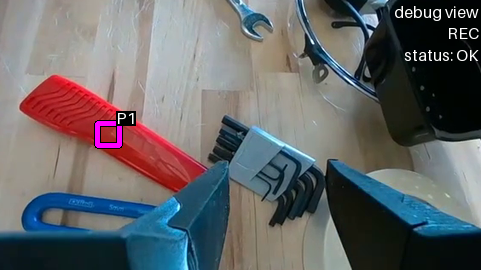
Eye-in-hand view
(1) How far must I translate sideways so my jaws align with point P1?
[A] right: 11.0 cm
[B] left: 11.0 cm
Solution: B
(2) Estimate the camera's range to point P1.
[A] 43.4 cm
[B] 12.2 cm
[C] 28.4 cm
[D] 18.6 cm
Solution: D
